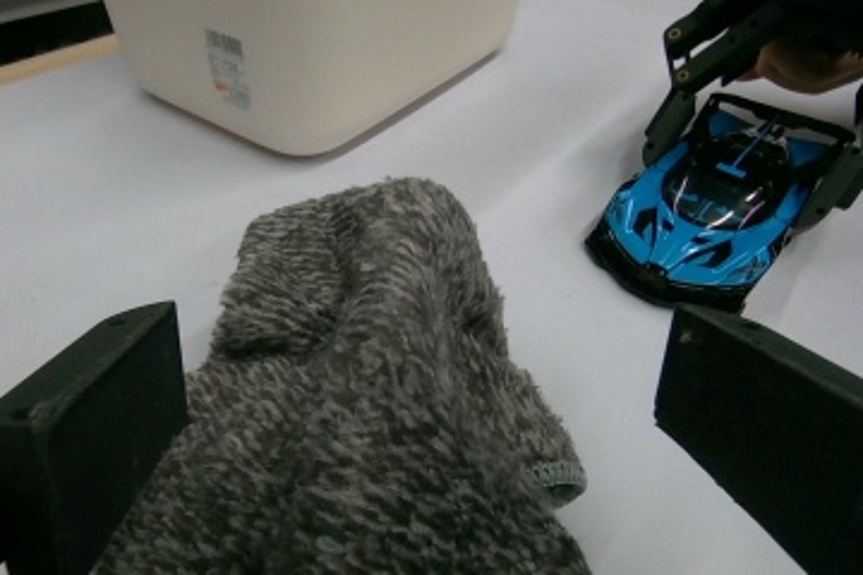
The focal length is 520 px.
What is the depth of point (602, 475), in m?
0.16
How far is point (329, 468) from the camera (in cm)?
9.3
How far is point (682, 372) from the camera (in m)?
0.09
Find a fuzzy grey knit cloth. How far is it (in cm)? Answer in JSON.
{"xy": [372, 454], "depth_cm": 9.3}
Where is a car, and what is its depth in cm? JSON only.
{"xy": [689, 235], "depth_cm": 21.6}
